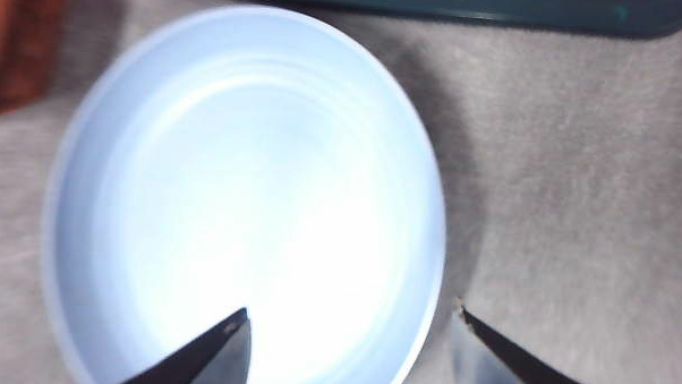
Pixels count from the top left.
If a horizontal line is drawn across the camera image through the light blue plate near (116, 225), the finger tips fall below it.
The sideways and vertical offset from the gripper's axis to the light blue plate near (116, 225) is 12 cm to the left and 3 cm down.
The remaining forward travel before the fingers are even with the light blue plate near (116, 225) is 15 cm.
